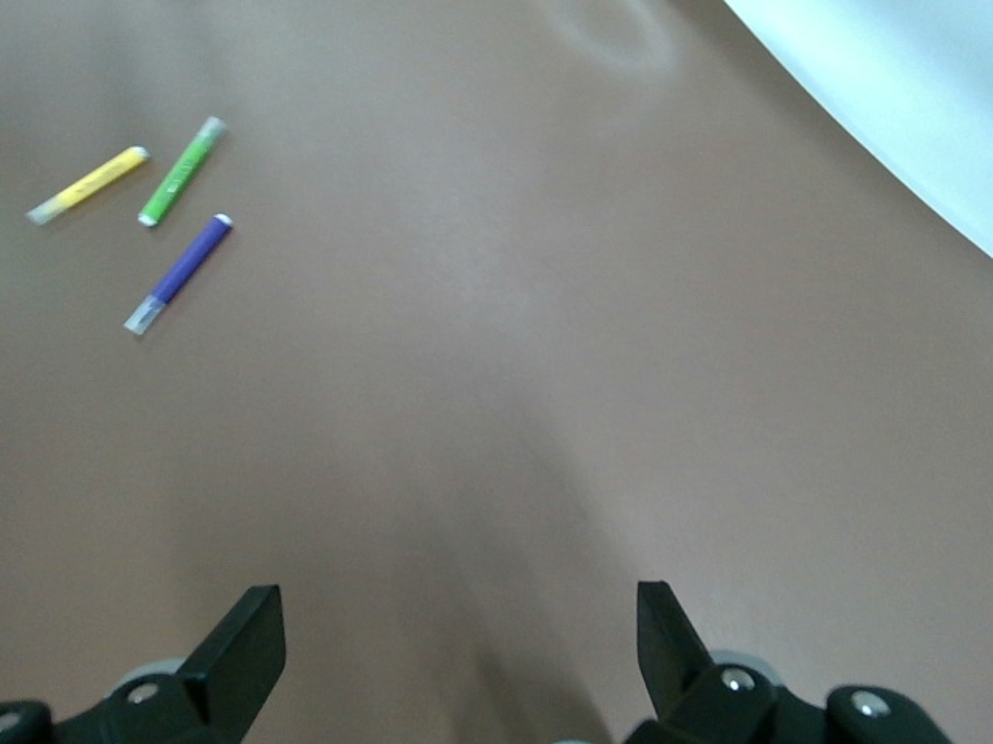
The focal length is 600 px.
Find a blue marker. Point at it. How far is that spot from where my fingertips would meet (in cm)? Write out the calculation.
Where the fingertips would meet: pixel (460, 592), depth ≈ 16.4 cm
Blue marker: pixel (219, 225), depth ≈ 54.7 cm
Ahead = object depth - fingertip depth = 54.7 - 16.4 = 38.3 cm
Right of the fingertips ≈ -24.6 cm
Down from the fingertips ≈ -19.6 cm
Distance = sqrt(ahead^2 + right^2 + down^2) = sqrt(38.3^2 + (-24.6)^2 + (-19.6)^2) = 49.6 cm
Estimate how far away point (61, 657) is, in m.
0.422
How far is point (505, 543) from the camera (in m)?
0.386
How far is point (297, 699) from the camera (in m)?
0.375
